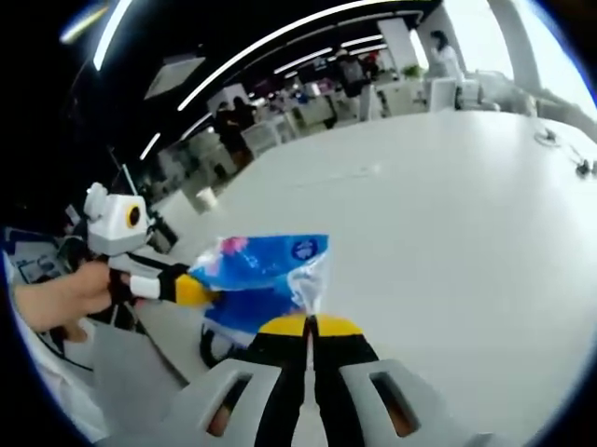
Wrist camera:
How far does point (232, 306) lie from the point of view of this shot? Measure in centimeters. A rough figure will do. The camera is 17 centimeters from point (232, 306).
What is the depth value of point (342, 281)? Measure in centimeters. A rough figure will do. Its depth is about 28 centimeters.
Determine whether point (292, 200) is located at a distance greater than 20 centimeters from the camera. Yep.
